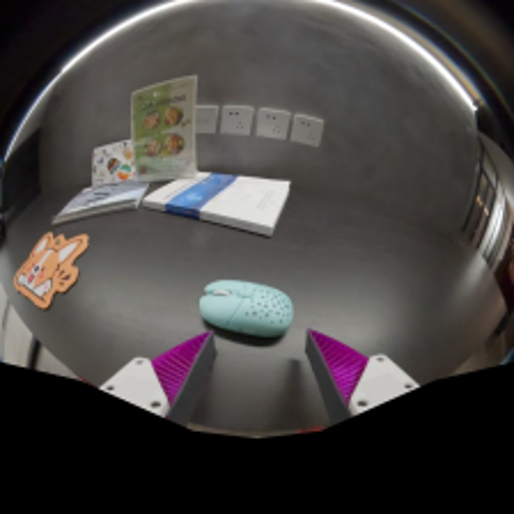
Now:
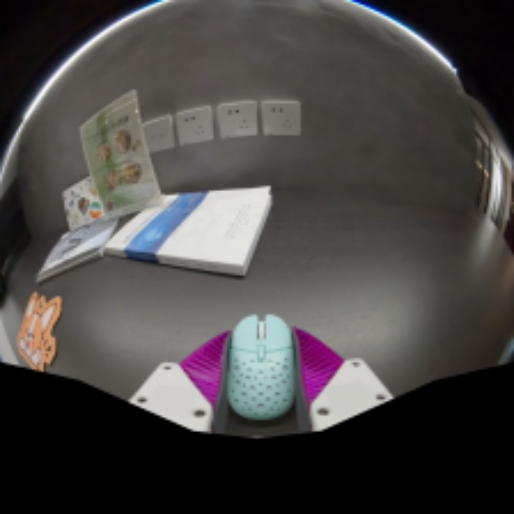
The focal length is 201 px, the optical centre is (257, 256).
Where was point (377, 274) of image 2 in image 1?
[365, 254]
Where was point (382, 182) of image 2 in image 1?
[377, 197]
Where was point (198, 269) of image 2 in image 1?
[233, 227]
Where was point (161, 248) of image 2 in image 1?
[204, 207]
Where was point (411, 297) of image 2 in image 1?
[390, 273]
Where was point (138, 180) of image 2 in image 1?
[179, 152]
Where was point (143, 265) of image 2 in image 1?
[180, 219]
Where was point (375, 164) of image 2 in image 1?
[374, 181]
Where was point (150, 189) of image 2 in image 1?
[187, 163]
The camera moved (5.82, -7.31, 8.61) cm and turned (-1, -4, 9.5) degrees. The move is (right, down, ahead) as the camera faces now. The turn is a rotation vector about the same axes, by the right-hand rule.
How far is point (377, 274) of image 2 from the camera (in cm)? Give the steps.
Match in image 1: (365, 254)
Lens distortion: too large to triangulate
Estimated depth ≈ 25.4 cm
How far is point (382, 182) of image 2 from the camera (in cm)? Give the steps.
Match in image 1: (377, 197)
Lens distortion: too large to triangulate
Estimated depth ≈ 46.7 cm
